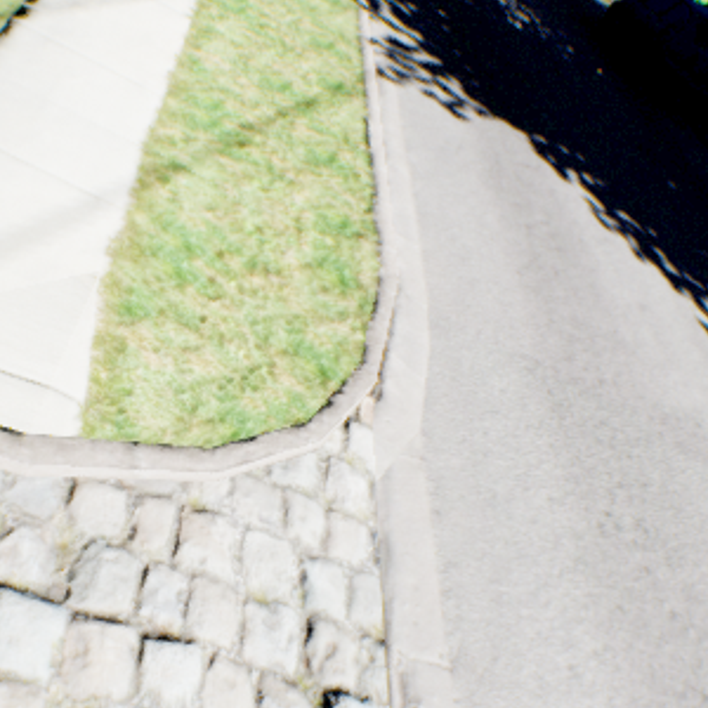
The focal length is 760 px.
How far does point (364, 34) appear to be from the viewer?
32.4ft

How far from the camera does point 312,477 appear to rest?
3.99 metres

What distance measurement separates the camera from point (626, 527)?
5464 millimetres

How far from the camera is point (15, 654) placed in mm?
2414

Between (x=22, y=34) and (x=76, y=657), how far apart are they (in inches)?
181

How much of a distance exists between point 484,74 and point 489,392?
787cm

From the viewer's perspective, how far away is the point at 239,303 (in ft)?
15.0

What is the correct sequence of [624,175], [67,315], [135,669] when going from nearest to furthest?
[135,669] → [67,315] → [624,175]

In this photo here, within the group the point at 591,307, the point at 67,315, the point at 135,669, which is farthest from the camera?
the point at 591,307

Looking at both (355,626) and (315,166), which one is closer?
(355,626)

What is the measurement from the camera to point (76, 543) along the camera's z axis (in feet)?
9.40

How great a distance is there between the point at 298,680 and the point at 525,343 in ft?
13.8

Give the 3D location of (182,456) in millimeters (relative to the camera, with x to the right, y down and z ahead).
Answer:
(-819, 491, 3463)

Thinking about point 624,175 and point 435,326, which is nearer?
point 435,326

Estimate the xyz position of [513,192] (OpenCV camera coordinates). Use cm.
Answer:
(168, -175, 916)

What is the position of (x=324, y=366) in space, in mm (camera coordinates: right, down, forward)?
(-205, 95, 4617)

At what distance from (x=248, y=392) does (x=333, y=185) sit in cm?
289

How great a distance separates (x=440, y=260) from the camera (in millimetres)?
6872

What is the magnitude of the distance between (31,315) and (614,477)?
4.30 metres

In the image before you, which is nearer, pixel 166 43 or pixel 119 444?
pixel 119 444

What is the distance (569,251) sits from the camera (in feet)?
28.9

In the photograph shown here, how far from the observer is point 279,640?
3.13m

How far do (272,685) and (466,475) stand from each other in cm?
219
